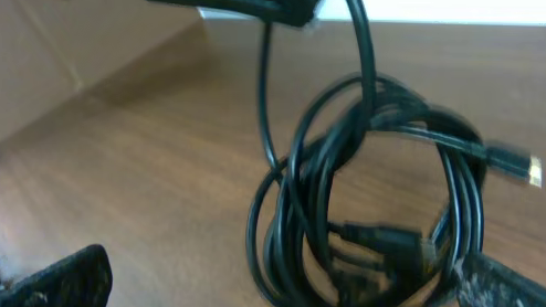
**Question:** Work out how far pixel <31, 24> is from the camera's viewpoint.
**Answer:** Maybe 31.7 in.

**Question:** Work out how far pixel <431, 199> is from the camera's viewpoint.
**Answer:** Maybe 14.3 in.

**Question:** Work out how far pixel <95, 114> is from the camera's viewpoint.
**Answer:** Maybe 31.0 in.

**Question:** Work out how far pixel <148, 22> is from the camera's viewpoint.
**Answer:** Maybe 39.2 in.

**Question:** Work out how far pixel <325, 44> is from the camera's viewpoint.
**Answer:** Maybe 28.0 in.

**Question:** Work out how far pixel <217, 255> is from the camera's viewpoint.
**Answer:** Maybe 15.6 in.

